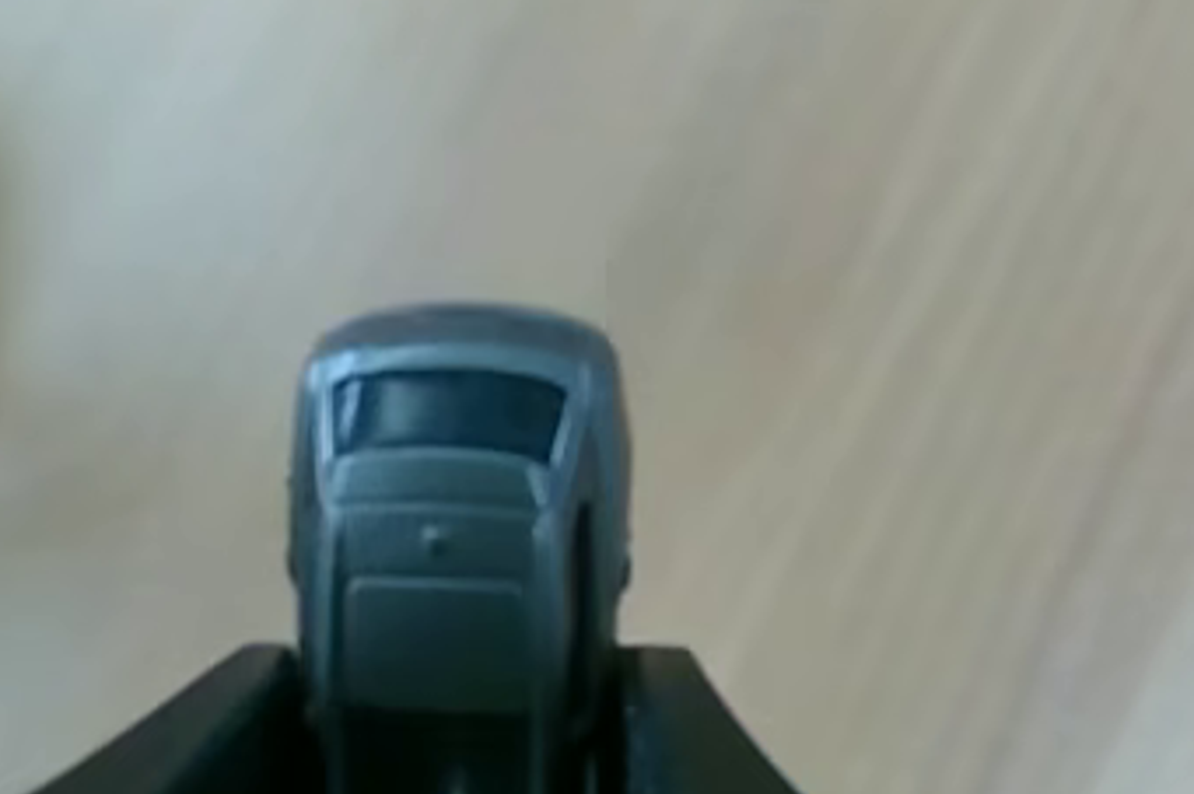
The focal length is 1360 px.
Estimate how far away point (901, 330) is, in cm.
26.0
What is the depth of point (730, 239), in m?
0.265
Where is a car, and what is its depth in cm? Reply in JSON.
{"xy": [460, 428], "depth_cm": 10.4}
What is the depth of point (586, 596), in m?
0.106
